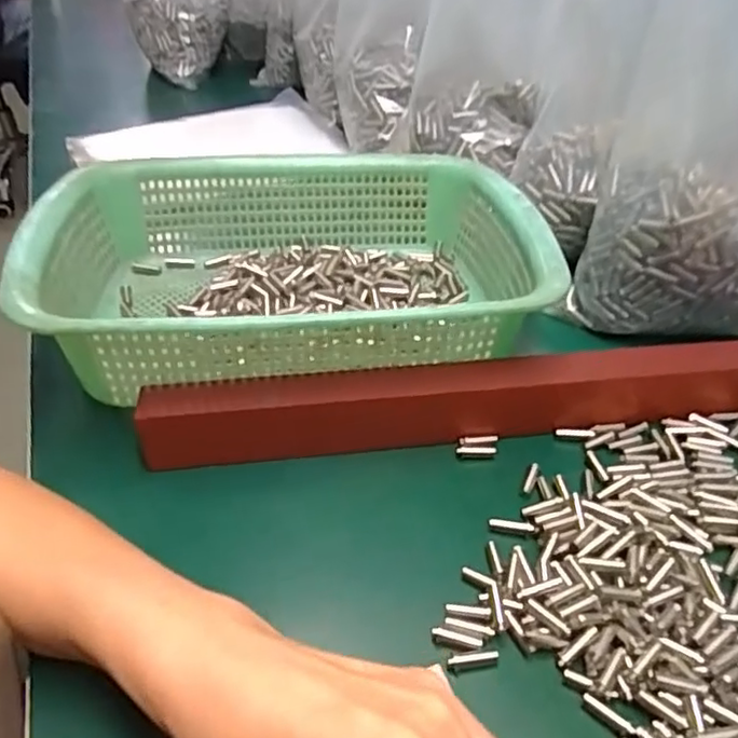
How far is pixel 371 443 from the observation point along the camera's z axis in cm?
36.4

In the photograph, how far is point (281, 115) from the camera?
2.410 ft

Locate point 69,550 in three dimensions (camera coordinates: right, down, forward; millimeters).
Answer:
(-112, 68, 251)

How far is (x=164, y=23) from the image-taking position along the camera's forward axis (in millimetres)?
864

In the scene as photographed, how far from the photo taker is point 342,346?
0.352 meters

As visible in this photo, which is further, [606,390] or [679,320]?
[679,320]

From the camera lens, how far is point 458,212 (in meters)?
0.509

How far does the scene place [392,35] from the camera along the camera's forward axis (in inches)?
25.84

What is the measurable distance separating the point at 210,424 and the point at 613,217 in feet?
0.904

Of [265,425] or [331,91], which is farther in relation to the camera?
[331,91]

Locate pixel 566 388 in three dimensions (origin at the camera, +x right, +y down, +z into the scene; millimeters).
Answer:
(107, 11, 359)

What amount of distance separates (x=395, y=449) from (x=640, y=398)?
0.141 m

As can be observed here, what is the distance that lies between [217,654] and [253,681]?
0.052ft

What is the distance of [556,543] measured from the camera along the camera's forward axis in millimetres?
307

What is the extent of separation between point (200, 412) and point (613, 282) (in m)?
0.271

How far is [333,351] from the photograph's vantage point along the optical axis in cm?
35.4

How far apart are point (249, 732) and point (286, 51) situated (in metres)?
0.822

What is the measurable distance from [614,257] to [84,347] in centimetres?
31.5

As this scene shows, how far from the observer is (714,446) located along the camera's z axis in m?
0.363

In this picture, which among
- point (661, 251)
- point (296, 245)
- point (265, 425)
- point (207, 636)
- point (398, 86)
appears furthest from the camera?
point (398, 86)

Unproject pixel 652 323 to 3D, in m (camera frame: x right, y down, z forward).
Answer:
(0.186, -0.030, 0.436)

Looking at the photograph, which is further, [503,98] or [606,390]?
[503,98]

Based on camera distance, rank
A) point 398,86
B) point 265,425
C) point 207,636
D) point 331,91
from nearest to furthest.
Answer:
point 207,636 < point 265,425 < point 398,86 < point 331,91
